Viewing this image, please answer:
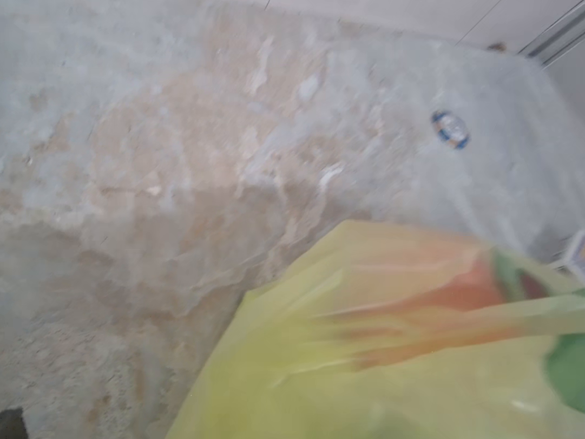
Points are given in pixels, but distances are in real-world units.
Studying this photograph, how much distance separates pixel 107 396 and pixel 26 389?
0.101ft

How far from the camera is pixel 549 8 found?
1.787ft

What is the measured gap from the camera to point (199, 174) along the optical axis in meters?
0.204

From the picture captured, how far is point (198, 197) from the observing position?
0.197 metres

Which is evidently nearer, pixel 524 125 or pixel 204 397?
pixel 204 397

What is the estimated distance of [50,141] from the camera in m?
0.162

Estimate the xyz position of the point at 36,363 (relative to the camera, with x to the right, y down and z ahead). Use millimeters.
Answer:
(-100, 54, 123)

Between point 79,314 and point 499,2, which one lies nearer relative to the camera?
point 79,314

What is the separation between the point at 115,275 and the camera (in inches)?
6.06

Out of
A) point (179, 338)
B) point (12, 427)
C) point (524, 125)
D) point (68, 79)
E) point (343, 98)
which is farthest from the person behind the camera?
point (524, 125)

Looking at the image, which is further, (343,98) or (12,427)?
(343,98)

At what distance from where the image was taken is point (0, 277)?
0.414 feet

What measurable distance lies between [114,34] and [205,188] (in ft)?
0.387

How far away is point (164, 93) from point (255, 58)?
9.0cm

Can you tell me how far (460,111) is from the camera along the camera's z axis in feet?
1.310

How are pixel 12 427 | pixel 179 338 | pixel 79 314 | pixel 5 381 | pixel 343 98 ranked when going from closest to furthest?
pixel 12 427, pixel 5 381, pixel 79 314, pixel 179 338, pixel 343 98

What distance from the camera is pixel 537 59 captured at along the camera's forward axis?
61.6 centimetres

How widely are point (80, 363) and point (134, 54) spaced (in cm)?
17.8

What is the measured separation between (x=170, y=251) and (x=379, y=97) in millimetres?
238

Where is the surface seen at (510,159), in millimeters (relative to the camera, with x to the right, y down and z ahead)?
(192, -53, 402)

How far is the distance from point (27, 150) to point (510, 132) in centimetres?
43.8

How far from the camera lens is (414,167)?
0.317m

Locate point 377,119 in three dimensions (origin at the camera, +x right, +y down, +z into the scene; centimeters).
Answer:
(6.4, -7.6, 32.2)
